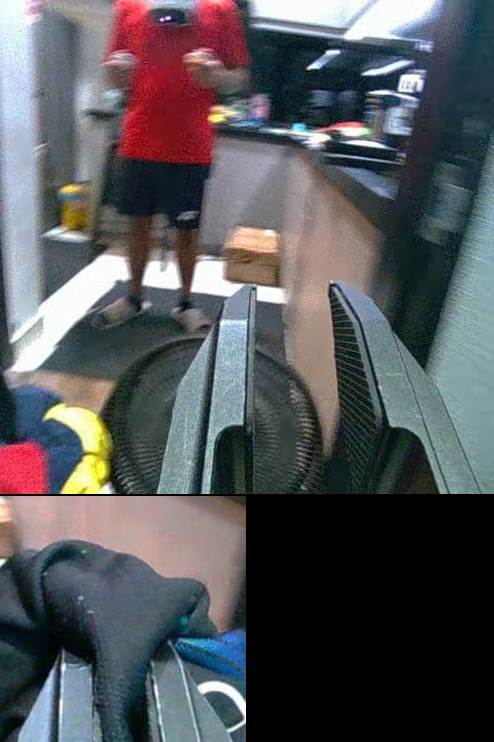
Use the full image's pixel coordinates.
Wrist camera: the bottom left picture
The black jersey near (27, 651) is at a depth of 11 cm.
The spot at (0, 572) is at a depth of 12 cm.
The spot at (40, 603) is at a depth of 11 cm.
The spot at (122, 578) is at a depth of 10 cm.
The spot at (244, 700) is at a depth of 10 cm.
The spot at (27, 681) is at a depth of 11 cm.
